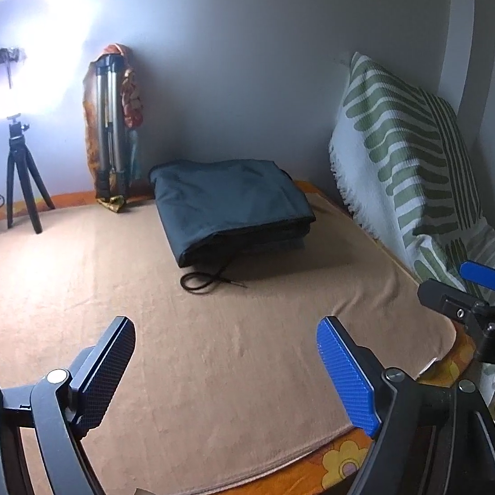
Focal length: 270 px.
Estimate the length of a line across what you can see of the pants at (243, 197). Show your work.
Real size ≈ 23.3 cm
Opposite edges: (161, 223), (294, 182)
Size in pixels = sqrt((294 - 161)^2 + (223 - 182)^2) = 139 px
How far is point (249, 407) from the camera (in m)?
0.230
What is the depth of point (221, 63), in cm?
47.7
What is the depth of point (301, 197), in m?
0.432
